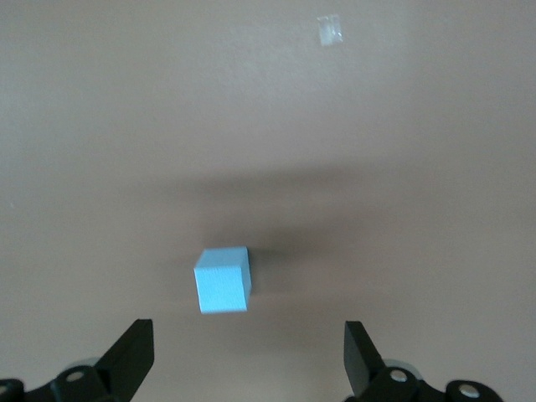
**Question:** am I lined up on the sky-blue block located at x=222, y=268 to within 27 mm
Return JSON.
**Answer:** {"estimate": false}

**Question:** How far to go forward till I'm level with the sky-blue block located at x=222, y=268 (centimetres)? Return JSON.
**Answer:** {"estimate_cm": 21.3}

